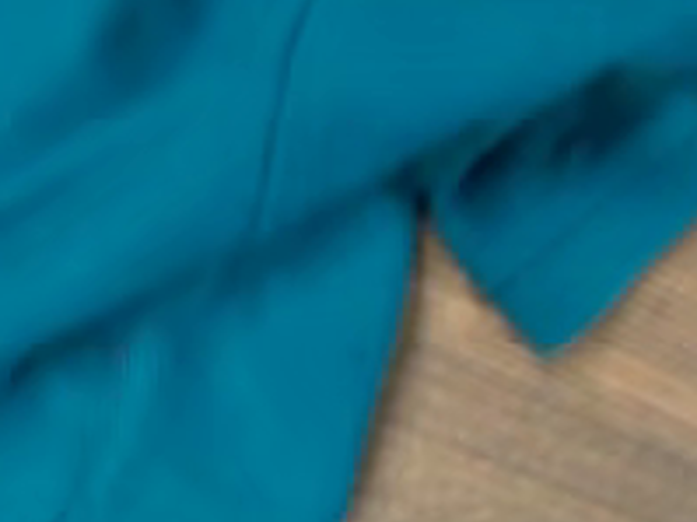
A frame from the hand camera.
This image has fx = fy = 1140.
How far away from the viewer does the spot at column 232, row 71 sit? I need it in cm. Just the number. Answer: 20.9
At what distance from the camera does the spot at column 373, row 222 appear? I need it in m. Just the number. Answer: 0.225
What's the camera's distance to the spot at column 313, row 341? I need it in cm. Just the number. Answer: 22.6
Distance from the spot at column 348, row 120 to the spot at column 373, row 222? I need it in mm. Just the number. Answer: 25
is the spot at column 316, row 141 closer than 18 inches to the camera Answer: Yes.
